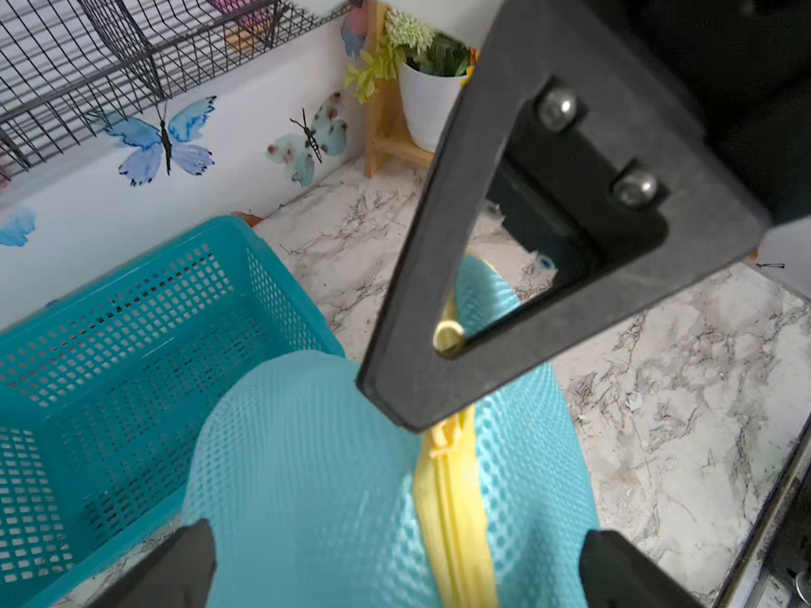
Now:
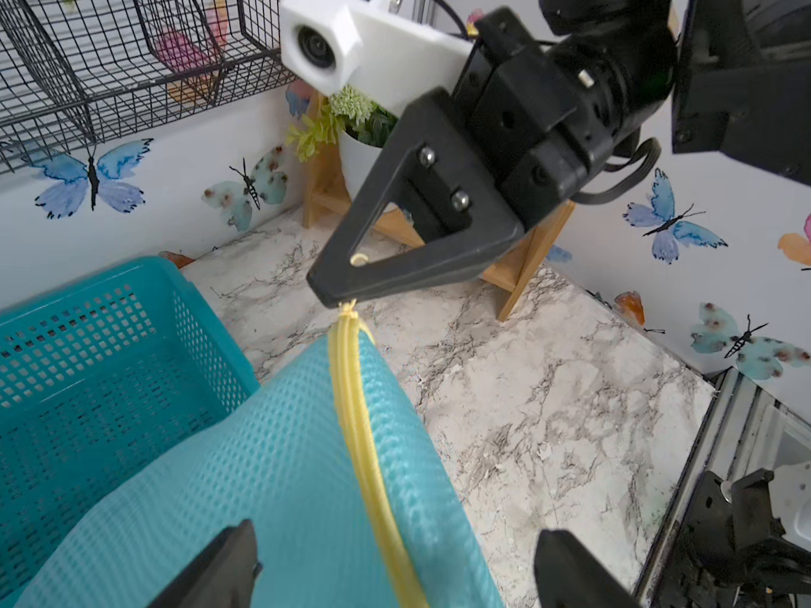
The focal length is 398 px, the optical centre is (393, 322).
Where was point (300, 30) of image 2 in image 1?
moved
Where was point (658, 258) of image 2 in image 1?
hidden
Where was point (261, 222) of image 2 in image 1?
[324, 176]
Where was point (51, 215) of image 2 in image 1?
[133, 182]
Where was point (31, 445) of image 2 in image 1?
[138, 396]
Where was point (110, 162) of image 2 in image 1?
[180, 124]
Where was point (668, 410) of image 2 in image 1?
[788, 355]
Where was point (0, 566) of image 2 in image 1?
[125, 498]
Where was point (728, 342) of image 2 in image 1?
out of view
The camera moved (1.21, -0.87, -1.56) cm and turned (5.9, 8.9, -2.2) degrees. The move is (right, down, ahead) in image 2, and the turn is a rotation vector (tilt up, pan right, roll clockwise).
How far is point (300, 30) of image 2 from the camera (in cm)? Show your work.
In image 1: it moved, so can't triangulate
Depth by eye ≈ 16.5 cm
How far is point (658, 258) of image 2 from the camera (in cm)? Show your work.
In image 1: hidden, so can't triangulate
Depth by eye ≈ 64.9 cm
